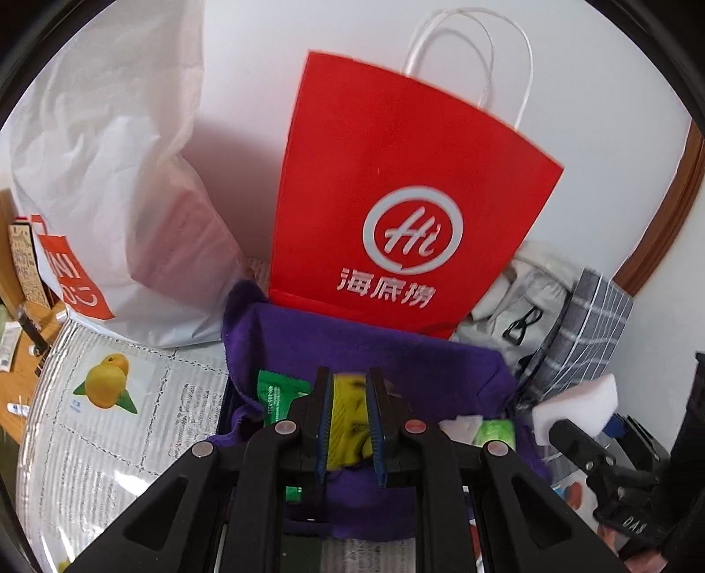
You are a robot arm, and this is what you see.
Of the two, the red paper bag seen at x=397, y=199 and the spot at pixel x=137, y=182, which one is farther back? The red paper bag seen at x=397, y=199.
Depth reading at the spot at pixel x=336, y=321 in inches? About 11.3 inches.
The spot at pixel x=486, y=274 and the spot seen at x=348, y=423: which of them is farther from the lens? The spot at pixel x=486, y=274.
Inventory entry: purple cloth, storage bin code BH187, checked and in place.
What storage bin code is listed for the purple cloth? BH187
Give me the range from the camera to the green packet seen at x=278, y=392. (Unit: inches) About 9.4 inches.
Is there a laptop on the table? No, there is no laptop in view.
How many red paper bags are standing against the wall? There is one.
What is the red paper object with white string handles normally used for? It is used for carrying purchases or takeaway food.
